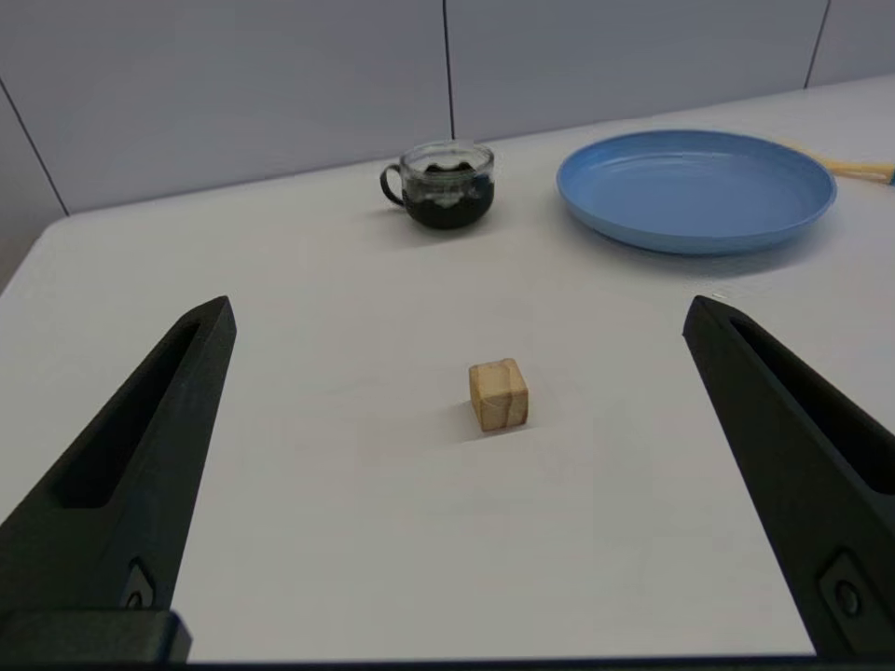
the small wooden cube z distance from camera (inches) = 12.1
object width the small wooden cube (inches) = 1.1
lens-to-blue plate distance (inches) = 19.3
